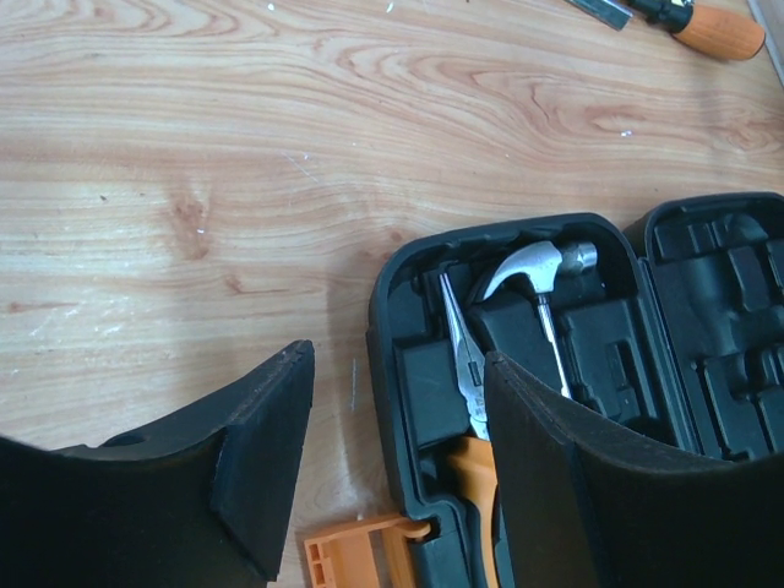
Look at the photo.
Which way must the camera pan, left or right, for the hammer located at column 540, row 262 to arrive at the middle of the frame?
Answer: Right
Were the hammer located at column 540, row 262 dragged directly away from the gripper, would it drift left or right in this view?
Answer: Right
